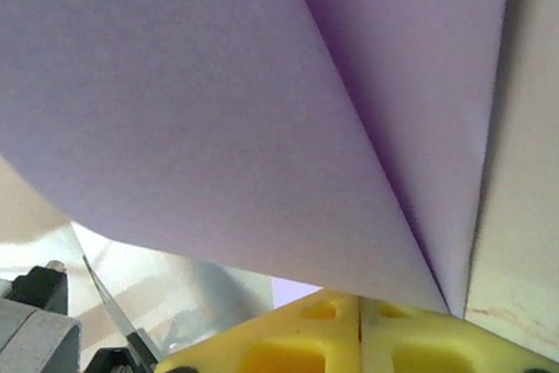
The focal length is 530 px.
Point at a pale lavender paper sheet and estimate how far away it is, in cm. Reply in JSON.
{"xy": [122, 31], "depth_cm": 6.2}
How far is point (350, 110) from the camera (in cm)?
7.0
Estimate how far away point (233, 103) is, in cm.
6.5
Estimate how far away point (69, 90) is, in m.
0.062
